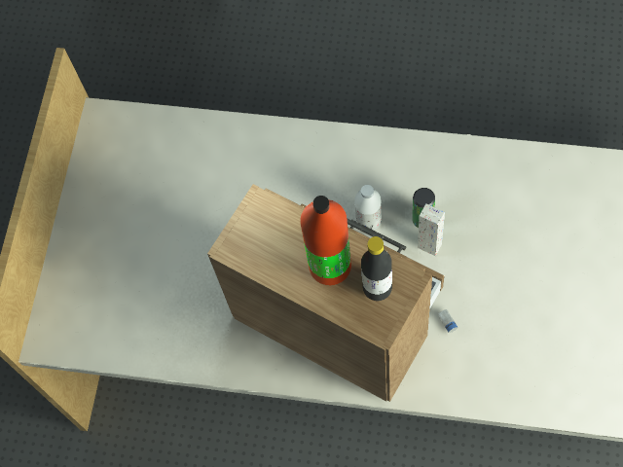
- Is the bottle at (368, 207) farther from the camera than the spot at (590, 125), or is it the other way around?
A. the bottle at (368, 207)
B. the spot at (590, 125)
- B. the spot at (590, 125)
- How far back from the lens is the box at (430, 230)?
A. 2.66 m
B. 1.48 m
- A. 2.66 m
- Find the real distance, not the image one, between the bottle at (368, 207) and the box at (430, 230).
A. 0.16 m
B. 0.04 m
C. 0.34 m
D. 0.07 m
- A. 0.16 m
- Calculate the distance from the spot at (485, 347) to the spot at (303, 246).
A. 0.93 m
B. 0.58 m
- B. 0.58 m
- Estimate the camera's range to the spot at (303, 246).
A. 5.97 m
B. 3.77 m
C. 2.39 m
D. 9.44 m
- C. 2.39 m
